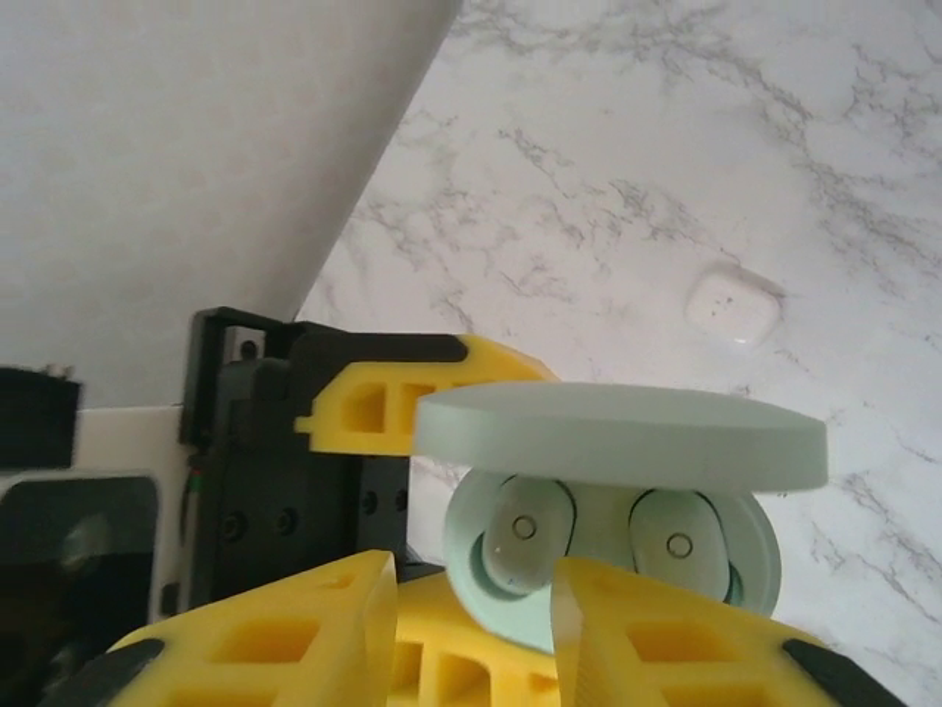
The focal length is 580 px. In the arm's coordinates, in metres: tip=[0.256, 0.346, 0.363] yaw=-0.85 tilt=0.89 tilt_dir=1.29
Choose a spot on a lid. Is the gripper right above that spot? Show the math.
Lid: at (590, 433)
Going straight down, the gripper lands at: (510, 573)
Error right in the picture: about 0.028 m
Error up in the picture: about 0.020 m
Picture right, in the arm's axes = (cos(yaw), sin(yaw)) = (cos(-0.85), sin(-0.85)) = (0.660, -0.751)
Picture up, in the arm's axes = (-sin(yaw), cos(yaw)) = (0.751, 0.660)
Move = error right * picture right + error up * picture up = 0.028 * (0.660, -0.751) + 0.020 * (0.751, 0.660) = (0.034, -0.008) m
Target = tip + move = (0.256, 0.346) + (0.034, -0.008) = (0.290, 0.338) m
Length of the move = sqrt(0.034^2 + (-0.008)^2) = 0.035 m
Lined up (within 0.02 m)? 0.035 >= 0.02, so no
